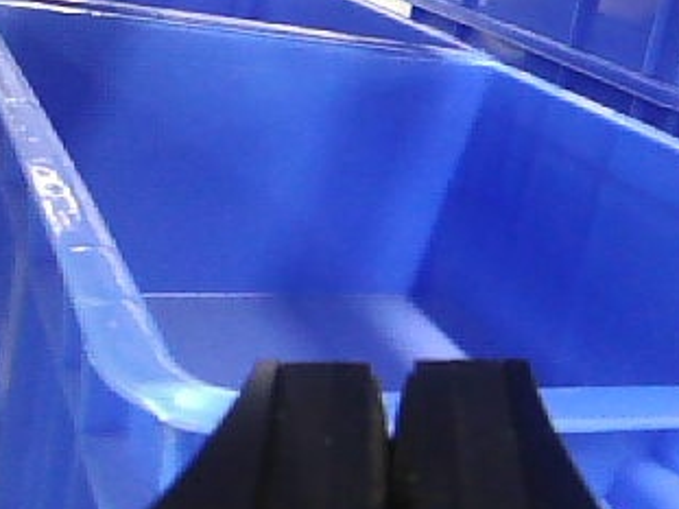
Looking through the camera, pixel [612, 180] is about 54.8 centimetres away.
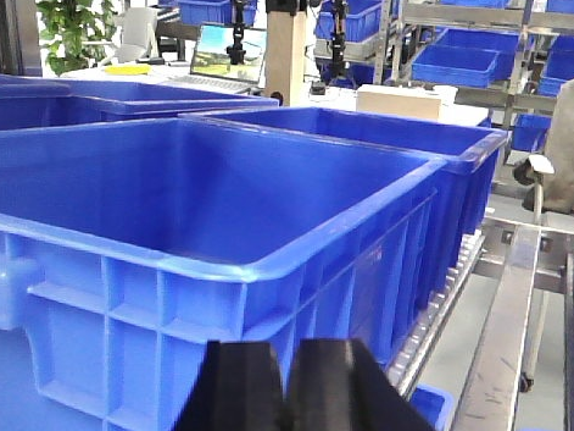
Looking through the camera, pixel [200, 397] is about 9.6 centimetres away.
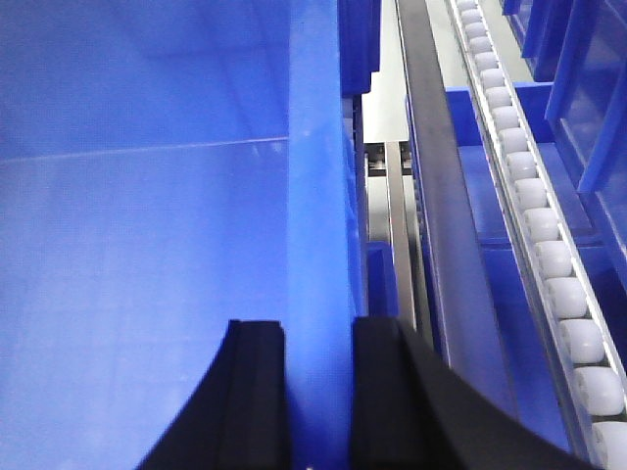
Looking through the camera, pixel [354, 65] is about 39.2 centimetres away.
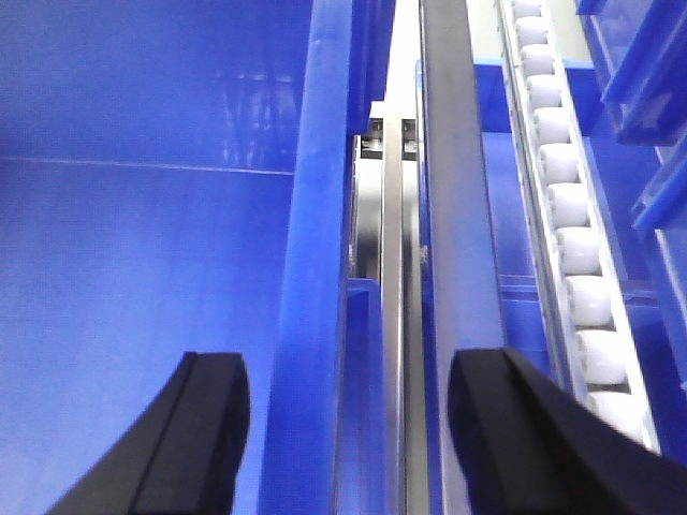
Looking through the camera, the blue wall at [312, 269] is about 16.6 centimetres away.
